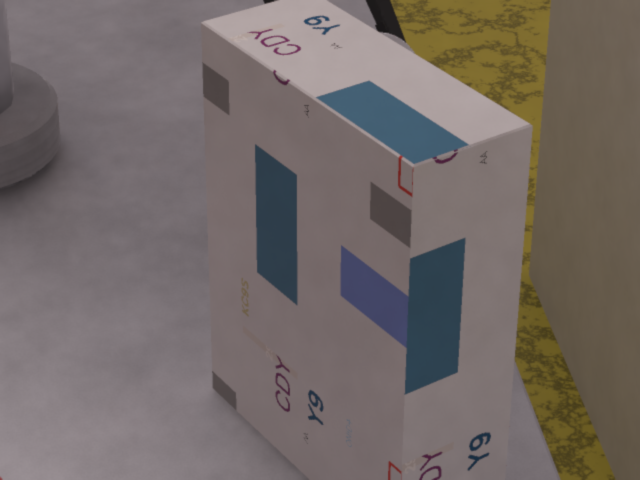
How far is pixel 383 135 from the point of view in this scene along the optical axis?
707 millimetres

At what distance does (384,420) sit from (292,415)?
82 mm

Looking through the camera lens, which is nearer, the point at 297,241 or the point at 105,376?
the point at 297,241

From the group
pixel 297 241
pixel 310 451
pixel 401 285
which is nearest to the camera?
pixel 401 285

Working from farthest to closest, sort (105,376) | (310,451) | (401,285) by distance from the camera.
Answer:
1. (105,376)
2. (310,451)
3. (401,285)

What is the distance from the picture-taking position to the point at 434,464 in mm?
778

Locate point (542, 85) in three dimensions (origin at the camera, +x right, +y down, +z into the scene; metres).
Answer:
(0.323, -0.224, 2.600)

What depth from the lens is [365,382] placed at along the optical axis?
2.526 feet

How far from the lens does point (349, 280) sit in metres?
0.755

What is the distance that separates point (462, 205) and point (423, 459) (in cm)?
12.4

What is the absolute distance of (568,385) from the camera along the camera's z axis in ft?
6.510

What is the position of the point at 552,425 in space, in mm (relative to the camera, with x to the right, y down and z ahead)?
(249, 199, 1923)

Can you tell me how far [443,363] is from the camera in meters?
0.751

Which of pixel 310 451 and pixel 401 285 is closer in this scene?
pixel 401 285

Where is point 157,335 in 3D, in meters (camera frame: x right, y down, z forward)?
(-0.086, 0.050, 0.944)

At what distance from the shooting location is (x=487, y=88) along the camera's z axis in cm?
259.1

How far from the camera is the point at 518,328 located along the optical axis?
2.077 metres

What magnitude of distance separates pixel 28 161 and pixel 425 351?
407mm

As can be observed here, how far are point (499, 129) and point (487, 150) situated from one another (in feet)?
0.036

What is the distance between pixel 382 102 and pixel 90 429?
249 millimetres

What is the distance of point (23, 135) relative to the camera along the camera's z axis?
106.2 centimetres

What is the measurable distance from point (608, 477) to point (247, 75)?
1168mm

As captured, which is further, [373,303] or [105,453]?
[105,453]
